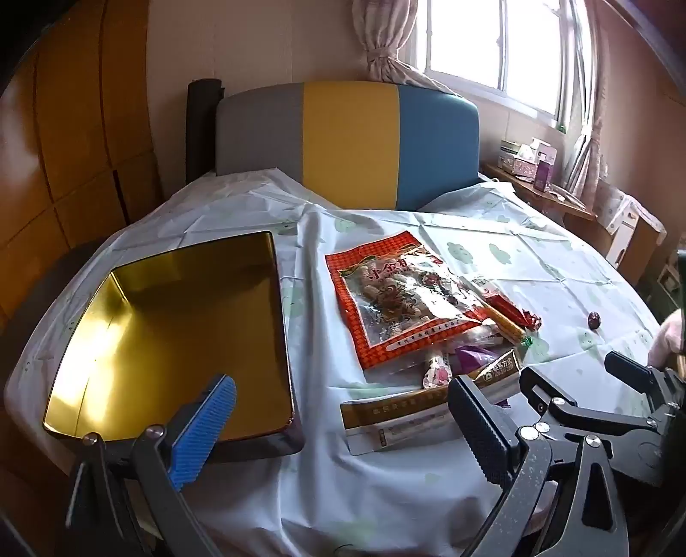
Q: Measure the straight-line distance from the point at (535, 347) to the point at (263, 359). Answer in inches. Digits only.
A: 12.7
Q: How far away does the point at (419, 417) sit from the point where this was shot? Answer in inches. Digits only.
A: 7.2
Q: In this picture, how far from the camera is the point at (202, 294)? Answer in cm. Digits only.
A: 32.1
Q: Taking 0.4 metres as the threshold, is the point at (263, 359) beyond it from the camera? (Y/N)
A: N
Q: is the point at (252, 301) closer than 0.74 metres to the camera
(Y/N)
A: Y
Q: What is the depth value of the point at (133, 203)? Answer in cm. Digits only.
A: 93.2
